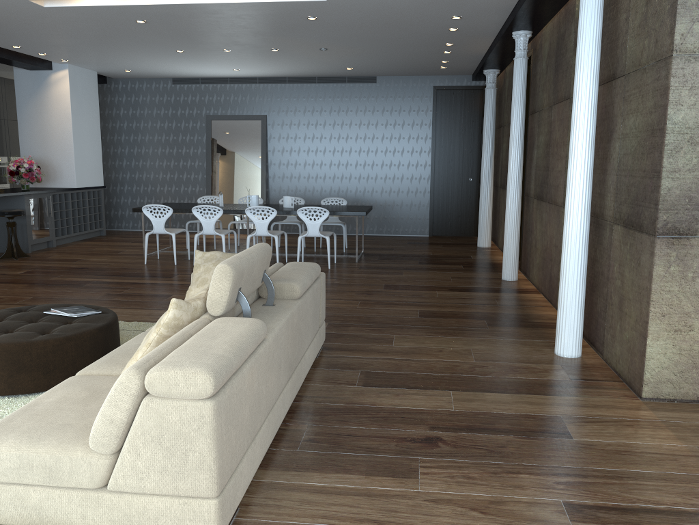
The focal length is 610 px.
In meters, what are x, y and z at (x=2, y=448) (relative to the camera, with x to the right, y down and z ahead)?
(-1.28, 0.68, 2.23)

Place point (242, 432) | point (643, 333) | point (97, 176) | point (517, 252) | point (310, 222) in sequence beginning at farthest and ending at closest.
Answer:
1. point (97, 176)
2. point (310, 222)
3. point (517, 252)
4. point (643, 333)
5. point (242, 432)

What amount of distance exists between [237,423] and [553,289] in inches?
175

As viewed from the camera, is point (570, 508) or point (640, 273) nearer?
point (570, 508)

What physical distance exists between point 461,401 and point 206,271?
2.03m

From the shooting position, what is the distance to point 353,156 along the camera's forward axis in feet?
38.2

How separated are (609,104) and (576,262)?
1.19 metres

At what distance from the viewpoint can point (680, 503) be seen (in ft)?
8.40

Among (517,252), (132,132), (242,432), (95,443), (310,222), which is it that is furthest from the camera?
(132,132)

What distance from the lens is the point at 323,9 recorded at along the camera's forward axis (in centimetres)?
638

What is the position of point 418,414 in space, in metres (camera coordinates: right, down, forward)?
(0.39, 0.86, 3.45)

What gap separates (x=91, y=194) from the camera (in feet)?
36.3

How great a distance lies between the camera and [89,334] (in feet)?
12.5

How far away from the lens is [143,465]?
218cm

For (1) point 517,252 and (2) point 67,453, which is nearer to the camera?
(2) point 67,453

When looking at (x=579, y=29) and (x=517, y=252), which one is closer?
(x=579, y=29)

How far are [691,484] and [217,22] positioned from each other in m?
6.49

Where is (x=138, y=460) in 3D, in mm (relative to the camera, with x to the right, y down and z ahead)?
(-760, 711, 2178)

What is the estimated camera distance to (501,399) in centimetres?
367

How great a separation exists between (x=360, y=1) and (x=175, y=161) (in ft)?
22.9

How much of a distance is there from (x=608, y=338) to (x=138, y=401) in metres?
3.38

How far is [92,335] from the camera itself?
3841 mm

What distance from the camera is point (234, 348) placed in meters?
2.39
